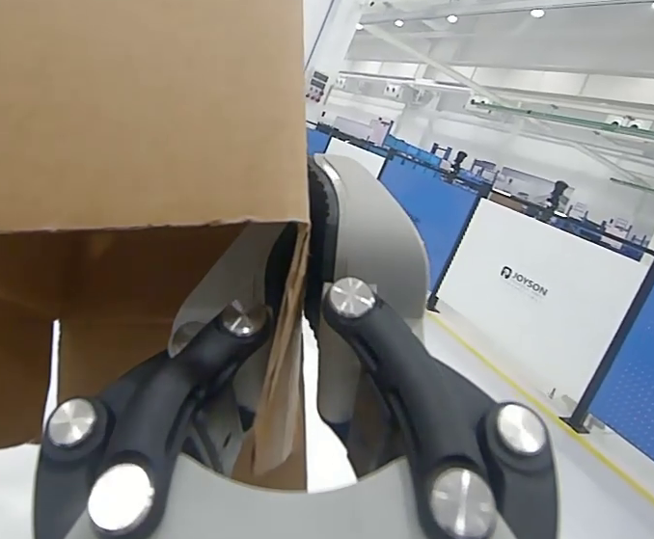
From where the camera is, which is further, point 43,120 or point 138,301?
point 138,301

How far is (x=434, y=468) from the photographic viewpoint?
68 mm

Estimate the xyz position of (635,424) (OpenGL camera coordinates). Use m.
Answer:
(1.815, -0.894, -2.941)

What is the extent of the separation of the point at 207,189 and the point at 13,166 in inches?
1.40

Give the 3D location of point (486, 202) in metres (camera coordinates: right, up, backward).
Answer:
(1.401, 0.559, -3.957)

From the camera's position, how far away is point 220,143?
75 millimetres

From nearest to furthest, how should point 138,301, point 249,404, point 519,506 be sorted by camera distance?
point 519,506 → point 249,404 → point 138,301

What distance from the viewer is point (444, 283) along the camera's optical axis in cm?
425.5

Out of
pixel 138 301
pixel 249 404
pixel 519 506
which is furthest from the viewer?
pixel 138 301

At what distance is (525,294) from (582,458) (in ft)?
3.752

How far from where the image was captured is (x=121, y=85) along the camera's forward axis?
78 millimetres

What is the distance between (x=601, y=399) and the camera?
312.6cm

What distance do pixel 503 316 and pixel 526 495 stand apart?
12.943 ft

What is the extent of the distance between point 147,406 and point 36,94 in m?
0.059

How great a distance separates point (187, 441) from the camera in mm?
77

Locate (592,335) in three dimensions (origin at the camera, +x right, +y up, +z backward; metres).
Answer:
(1.745, -0.412, -3.193)

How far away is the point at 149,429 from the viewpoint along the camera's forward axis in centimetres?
7.0

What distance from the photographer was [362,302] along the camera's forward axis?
0.288 feet

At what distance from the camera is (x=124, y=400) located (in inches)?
3.04

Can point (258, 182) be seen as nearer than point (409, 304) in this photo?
Yes

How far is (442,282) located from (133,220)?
14.273 feet

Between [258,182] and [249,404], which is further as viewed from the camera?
[249,404]

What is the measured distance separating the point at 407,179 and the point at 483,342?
1.744 metres
